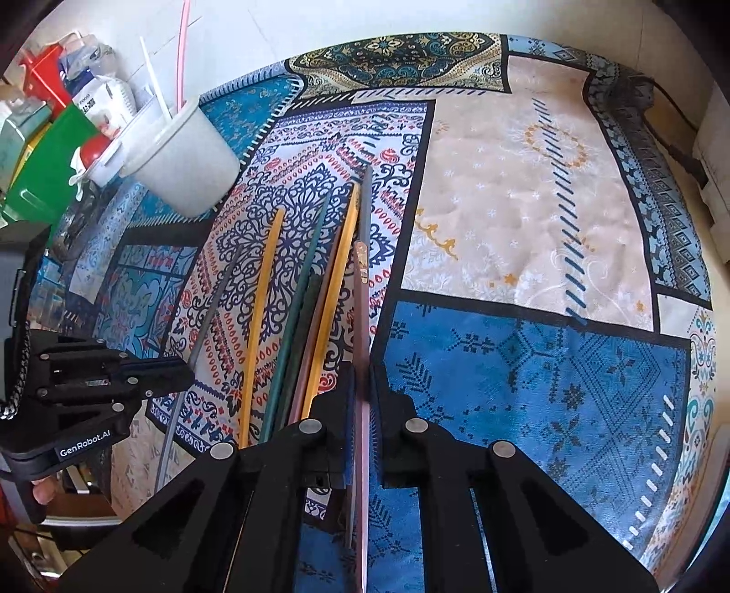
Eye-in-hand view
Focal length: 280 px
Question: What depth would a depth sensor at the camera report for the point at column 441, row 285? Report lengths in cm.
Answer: 14.4 centimeters

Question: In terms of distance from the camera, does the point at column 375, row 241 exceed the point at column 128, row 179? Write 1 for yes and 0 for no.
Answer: 0

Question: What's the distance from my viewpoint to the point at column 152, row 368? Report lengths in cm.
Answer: 14.1 centimeters

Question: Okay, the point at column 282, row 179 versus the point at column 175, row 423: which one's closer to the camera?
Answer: The point at column 175, row 423

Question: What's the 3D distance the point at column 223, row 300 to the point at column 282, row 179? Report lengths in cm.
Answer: 11.0 centimeters

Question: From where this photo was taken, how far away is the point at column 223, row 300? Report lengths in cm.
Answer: 18.5 centimeters

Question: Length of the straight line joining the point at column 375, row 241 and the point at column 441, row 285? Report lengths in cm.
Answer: 4.9 centimeters

